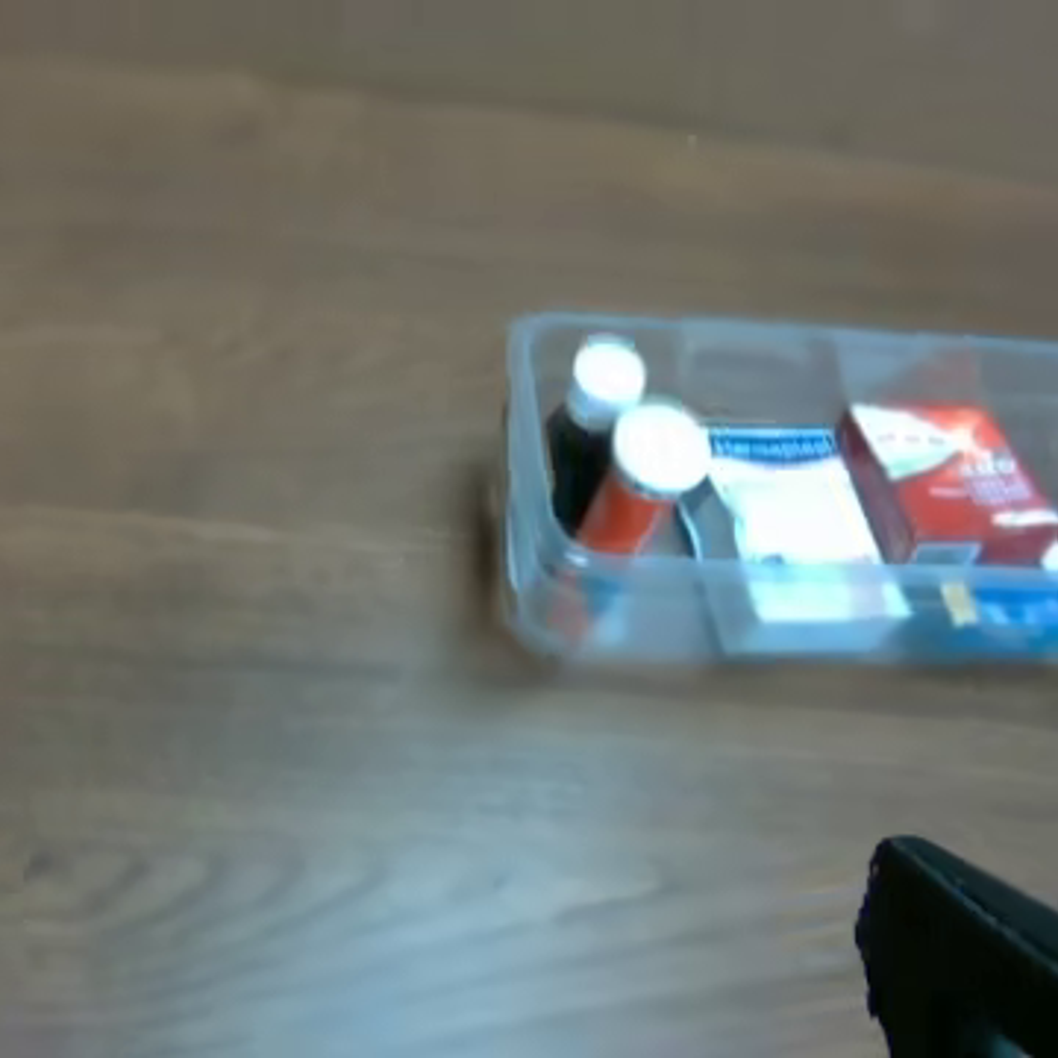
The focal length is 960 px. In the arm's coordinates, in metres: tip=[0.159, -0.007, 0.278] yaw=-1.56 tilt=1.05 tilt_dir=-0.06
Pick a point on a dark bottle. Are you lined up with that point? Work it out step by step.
Dark bottle: at (606, 371)
Where the gripper would land, going straight down: below the image
Gap right in the image ≈ 0.105 m
Gap up in the image ≈ 0.242 m
Image right, in the arm's axes = (cos(yaw), sin(yaw)) = (cos(-1.56), sin(-1.56)) = (0.011, -1.000)
Image up, in the arm's axes = (-sin(yaw), cos(yaw)) = (1.000, 0.011)
Move = gap right × image right + gap up × image up = 0.105 × (0.011, -1.000) + 0.242 × (1.000, 0.011) = (0.243, -0.102) m
New position = tip + move = (0.159, -0.007) + (0.243, -0.102) = (0.402, -0.109) m
Distance to move = √(0.243² + (-0.102)²) = 0.264 m
Lined up (within 0.02 m)? 0.264 ≥ 0.02, so no
